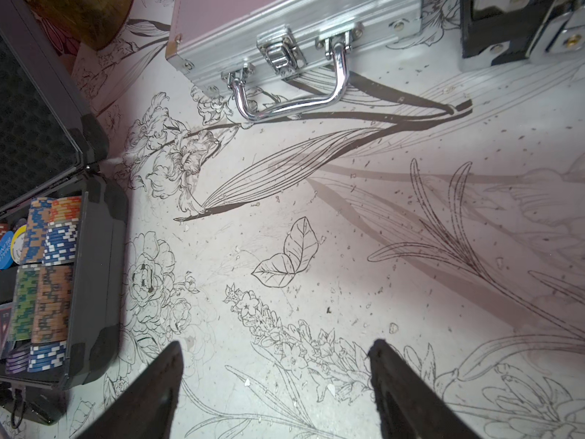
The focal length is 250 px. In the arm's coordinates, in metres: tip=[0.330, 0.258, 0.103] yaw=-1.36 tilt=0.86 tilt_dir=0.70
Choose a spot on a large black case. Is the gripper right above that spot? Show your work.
Large black case: at (19, 141)
Where the gripper would land: (339, 325)
Error right in the picture ≈ -0.370 m
Error up in the picture ≈ 0.189 m
Picture right, in the arm's axes = (cos(yaw), sin(yaw)) = (cos(-1.36), sin(-1.36)) = (0.209, -0.978)
Picture up, in the arm's axes = (-sin(yaw), cos(yaw)) = (0.978, 0.209)
Move = error right * picture right + error up * picture up = -0.370 * (0.209, -0.978) + 0.189 * (0.978, 0.209) = (0.108, 0.401) m
New position = tip + move = (0.330, 0.258) + (0.108, 0.401) = (0.438, 0.659) m
Distance to move = sqrt(0.108^2 + 0.401^2) = 0.415 m
Lined up (within 0.02 m)? 0.415 >= 0.02, so no
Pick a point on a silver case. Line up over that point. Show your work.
Silver case: at (216, 53)
Where the gripper would land: (339, 325)
Error right in the picture ≈ -0.080 m
Error up in the picture ≈ 0.208 m
Picture right, in the arm's axes = (cos(yaw), sin(yaw)) = (cos(-1.36), sin(-1.36)) = (0.209, -0.978)
Picture up, in the arm's axes = (-sin(yaw), cos(yaw)) = (0.978, 0.209)
Move = error right * picture right + error up * picture up = -0.080 * (0.209, -0.978) + 0.208 * (0.978, 0.209) = (0.187, 0.122) m
New position = tip + move = (0.330, 0.258) + (0.187, 0.122) = (0.517, 0.380) m
Distance to move = sqrt(0.187^2 + 0.122^2) = 0.223 m
Already lined up (within 0.02 m)? 0.223 >= 0.02, so no
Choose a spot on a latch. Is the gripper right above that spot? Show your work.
Latch: at (280, 51)
Where the gripper would land: (339, 325)
Error right in the picture ≈ -0.024 m
Error up in the picture ≈ 0.195 m
Picture right, in the arm's axes = (cos(yaw), sin(yaw)) = (cos(-1.36), sin(-1.36)) = (0.209, -0.978)
Picture up, in the arm's axes = (-sin(yaw), cos(yaw)) = (0.978, 0.209)
Move = error right * picture right + error up * picture up = -0.024 * (0.209, -0.978) + 0.195 * (0.978, 0.209) = (0.186, 0.064) m
New position = tip + move = (0.330, 0.258) + (0.186, 0.064) = (0.516, 0.322) m
Distance to move = sqrt(0.186^2 + 0.064^2) = 0.197 m
Lined up (within 0.02 m)? 0.197 >= 0.02, so no
